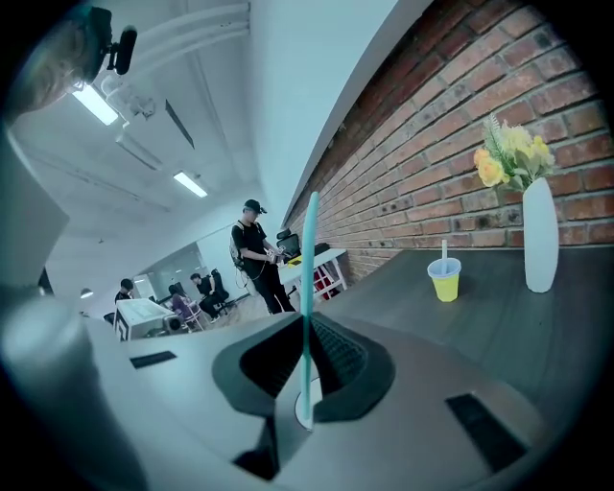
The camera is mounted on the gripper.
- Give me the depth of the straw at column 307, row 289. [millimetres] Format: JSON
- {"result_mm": 102}
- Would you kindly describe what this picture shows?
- A fisheye view from a gripper holding a light blue straw shows a dark tabletop with a small yellow cup and a white vase of flowers beside a brick wall, with several people in the room behind.
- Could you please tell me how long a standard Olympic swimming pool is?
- 50 metres.
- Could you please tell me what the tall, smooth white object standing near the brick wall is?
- It is a vase holding flowers.
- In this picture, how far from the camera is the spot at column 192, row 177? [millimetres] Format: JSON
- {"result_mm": 2346}
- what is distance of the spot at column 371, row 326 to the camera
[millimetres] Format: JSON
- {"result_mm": 310}
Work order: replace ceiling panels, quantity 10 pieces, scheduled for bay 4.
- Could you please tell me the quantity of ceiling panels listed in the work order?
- The work order lists 10 pieces.
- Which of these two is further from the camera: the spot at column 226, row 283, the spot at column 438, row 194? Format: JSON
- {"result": "spot at column 226, row 283"}
